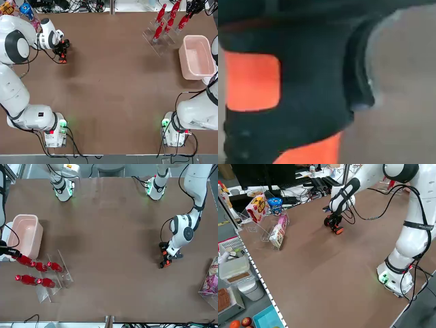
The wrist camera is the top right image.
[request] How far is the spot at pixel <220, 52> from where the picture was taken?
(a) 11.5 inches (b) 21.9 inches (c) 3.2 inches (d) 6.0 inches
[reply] d
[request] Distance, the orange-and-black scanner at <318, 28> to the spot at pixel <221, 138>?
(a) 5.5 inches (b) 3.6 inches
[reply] b
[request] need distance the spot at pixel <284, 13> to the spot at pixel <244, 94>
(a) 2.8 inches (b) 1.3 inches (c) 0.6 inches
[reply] b
